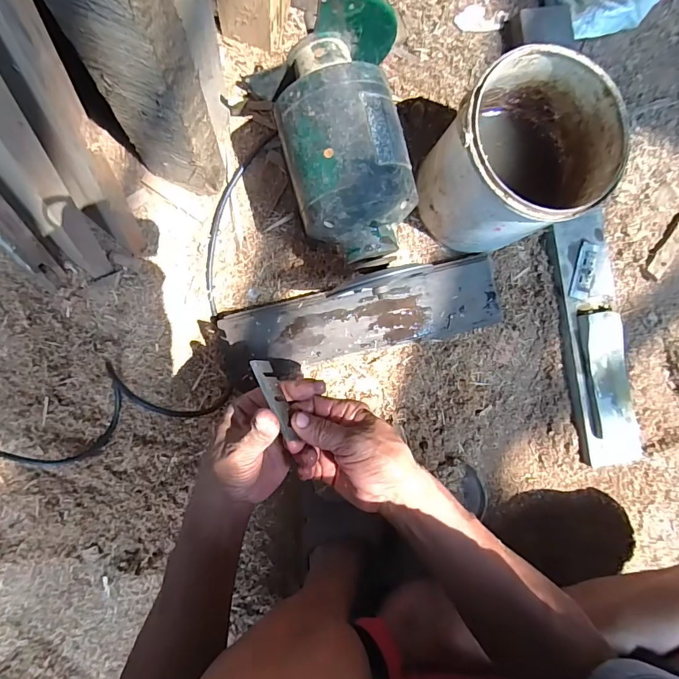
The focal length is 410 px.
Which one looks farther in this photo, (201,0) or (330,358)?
(330,358)

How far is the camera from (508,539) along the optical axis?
0.588 metres

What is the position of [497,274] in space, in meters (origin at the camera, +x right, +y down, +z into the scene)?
(0.231, -0.095, 0.599)

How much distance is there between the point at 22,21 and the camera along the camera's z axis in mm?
251

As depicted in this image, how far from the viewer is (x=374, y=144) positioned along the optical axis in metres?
0.396

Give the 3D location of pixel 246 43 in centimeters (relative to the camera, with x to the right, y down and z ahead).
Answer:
(-13.3, -42.3, 58.3)

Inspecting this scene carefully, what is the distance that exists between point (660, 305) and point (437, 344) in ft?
1.161

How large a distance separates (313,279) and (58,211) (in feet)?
0.957

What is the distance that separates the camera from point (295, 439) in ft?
1.190

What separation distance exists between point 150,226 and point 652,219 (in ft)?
2.438

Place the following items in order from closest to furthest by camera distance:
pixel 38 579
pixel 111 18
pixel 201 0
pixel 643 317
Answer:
pixel 111 18 → pixel 201 0 → pixel 38 579 → pixel 643 317

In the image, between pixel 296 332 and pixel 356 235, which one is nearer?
pixel 356 235

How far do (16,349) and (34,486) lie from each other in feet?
0.595

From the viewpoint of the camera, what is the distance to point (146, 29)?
1.070 ft

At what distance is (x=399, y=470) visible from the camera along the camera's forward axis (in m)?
0.352

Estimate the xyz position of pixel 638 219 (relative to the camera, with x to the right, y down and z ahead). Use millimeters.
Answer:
(455, -182, 622)

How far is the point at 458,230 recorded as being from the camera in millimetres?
530

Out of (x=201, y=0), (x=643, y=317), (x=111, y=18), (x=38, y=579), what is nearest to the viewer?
(x=111, y=18)

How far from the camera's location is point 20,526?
0.529m

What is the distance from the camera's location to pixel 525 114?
0.522m

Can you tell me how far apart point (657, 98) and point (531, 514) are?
0.667 meters

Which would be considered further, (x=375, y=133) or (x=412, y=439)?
(x=412, y=439)

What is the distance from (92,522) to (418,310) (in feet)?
1.707
